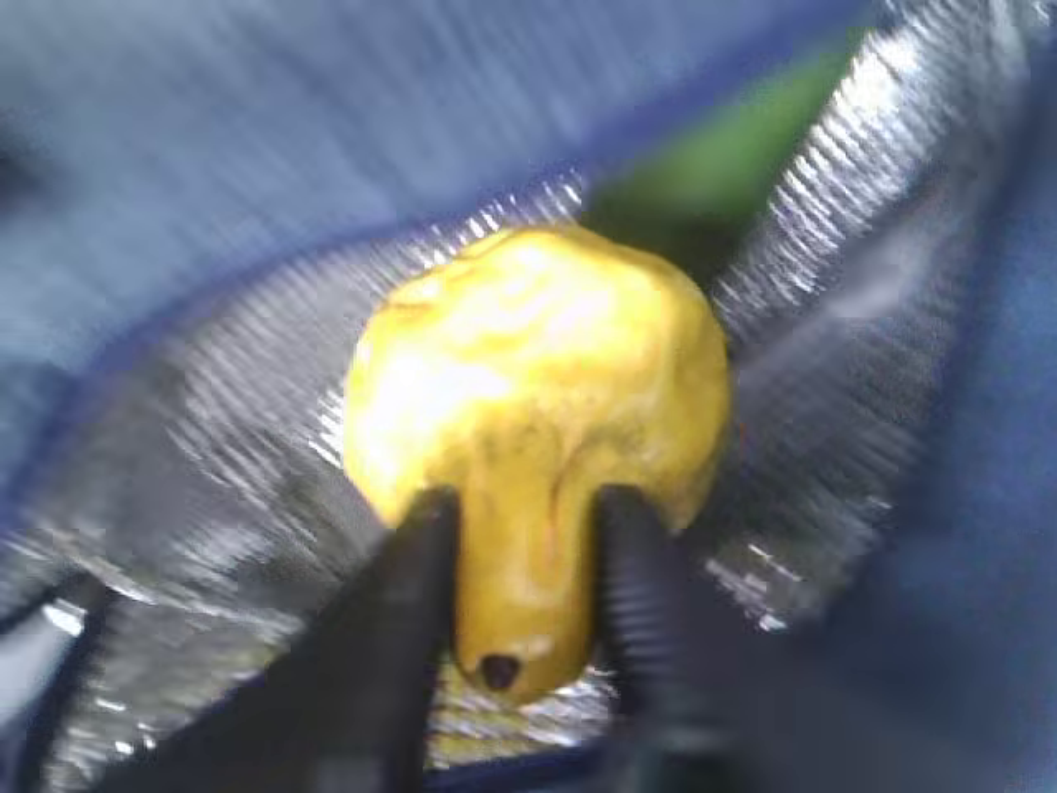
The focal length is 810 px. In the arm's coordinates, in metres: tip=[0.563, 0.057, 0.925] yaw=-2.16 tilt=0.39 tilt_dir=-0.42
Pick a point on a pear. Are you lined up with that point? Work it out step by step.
Pear: pixel (537, 398)
Where the gripper would land: (524, 536)
Offset right in the picture ≈ 0.003 m
Offset up in the picture ≈ 0.021 m
Picture right, in the arm's axes = (cos(yaw), sin(yaw)) = (cos(-2.16), sin(-2.16)) = (-0.556, -0.831)
Picture up, in the arm's axes = (-sin(yaw), cos(yaw)) = (0.831, -0.556)
Move = offset right × picture right + offset up × picture up = 0.003 × (-0.556, -0.831) + 0.021 × (0.831, -0.556) = (0.016, -0.014) m
Target = tip + move = (0.563, 0.057) + (0.016, -0.014) = (0.579, 0.043) m
Distance to move = √(0.016² + (-0.014)²) = 0.021 m
Lined up (within 0.02 m)? 0.021 ≥ 0.02, so no
